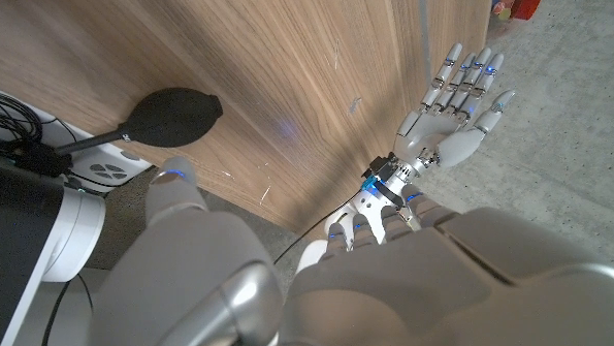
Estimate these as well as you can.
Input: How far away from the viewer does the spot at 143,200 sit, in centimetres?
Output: around 115.0 cm
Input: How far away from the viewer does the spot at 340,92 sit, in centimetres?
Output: around 41.1 cm
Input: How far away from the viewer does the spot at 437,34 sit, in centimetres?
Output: around 51.9 cm
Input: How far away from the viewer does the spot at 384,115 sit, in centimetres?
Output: around 53.4 cm
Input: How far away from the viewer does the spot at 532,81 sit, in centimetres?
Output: around 79.1 cm
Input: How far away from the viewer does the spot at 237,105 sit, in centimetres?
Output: around 30.4 cm
